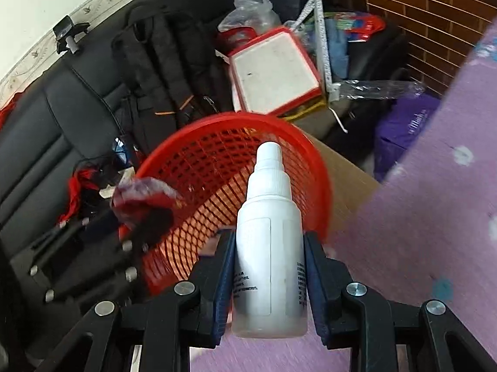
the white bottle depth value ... 4 inches
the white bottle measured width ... 1 inch
